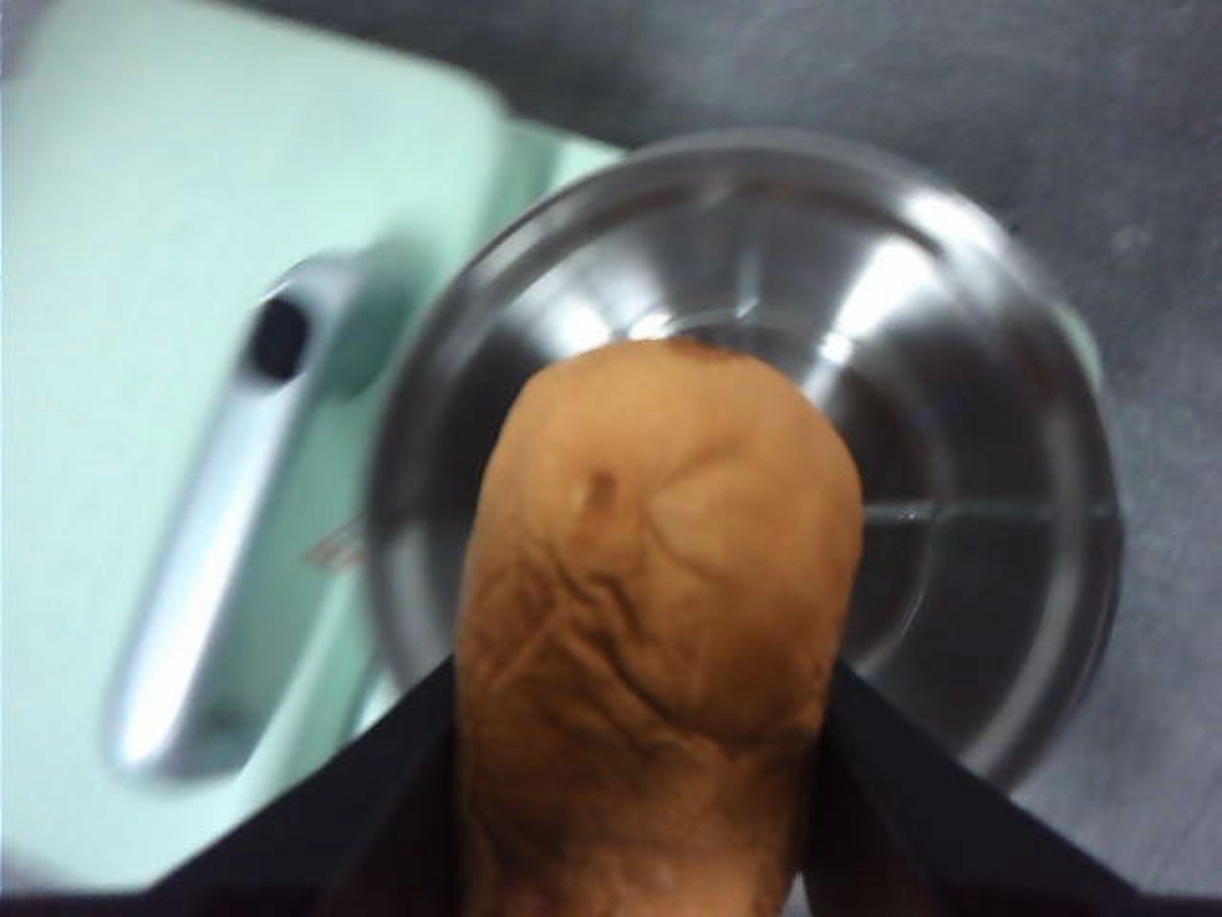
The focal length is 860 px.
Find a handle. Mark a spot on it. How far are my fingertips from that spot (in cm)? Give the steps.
Where the fingertips would meet: at (633, 662), depth ≈ 12.3 cm
Handle: at (231, 600), depth ≈ 20.8 cm
Forward = object depth − fingertip depth = 20.8 − 12.3 = 8.5 cm
Right of the fingertips ≈ -9.6 cm
Down from the fingertips ≈ 0.5 cm
Total distance = √(forward² + right² + down²) = √(8.5² + (-9.6)² + 0.5²) = 12.8 cm
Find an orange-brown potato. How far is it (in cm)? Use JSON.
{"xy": [663, 553], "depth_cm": 7.9}
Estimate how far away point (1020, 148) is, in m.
0.302
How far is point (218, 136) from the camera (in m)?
0.248
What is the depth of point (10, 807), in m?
0.253
